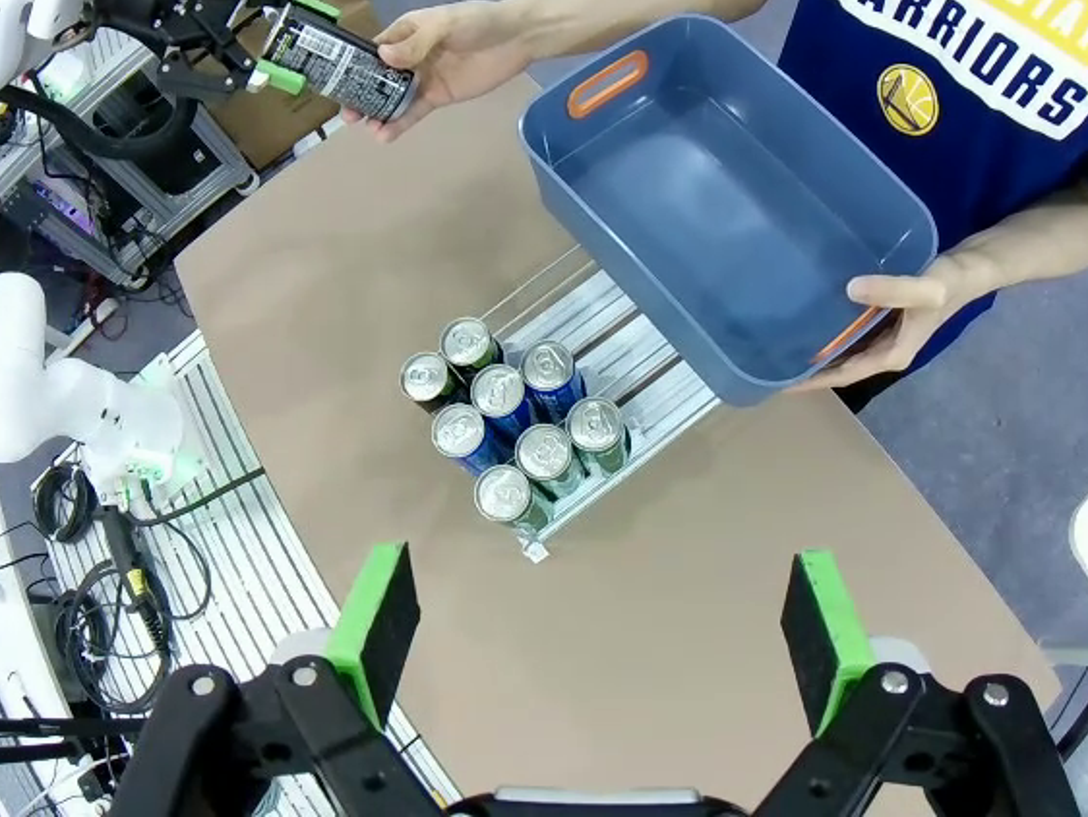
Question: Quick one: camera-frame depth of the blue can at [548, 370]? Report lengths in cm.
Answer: Close to 65.2 cm.

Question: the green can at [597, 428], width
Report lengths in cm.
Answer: I'd estimate 4.9 cm.

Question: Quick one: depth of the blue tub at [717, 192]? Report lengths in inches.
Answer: Somewhere near 22.5 in.

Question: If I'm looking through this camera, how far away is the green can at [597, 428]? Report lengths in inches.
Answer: About 24.8 in from the camera.

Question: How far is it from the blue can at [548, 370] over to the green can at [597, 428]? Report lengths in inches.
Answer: They're about 2.9 in apart.

